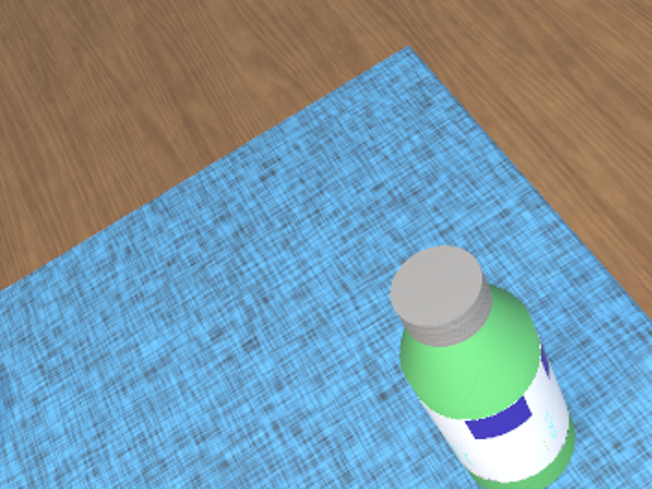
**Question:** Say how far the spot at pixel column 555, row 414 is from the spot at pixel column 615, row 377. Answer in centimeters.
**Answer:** 5.4 cm

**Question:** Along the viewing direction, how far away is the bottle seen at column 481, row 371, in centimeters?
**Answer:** 31.6 cm

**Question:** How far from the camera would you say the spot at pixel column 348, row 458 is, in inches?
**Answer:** 16.6 in

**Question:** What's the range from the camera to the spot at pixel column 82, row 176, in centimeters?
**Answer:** 196.2 cm

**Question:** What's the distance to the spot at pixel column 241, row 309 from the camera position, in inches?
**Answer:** 19.4 in

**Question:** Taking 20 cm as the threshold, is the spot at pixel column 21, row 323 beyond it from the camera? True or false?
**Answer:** true

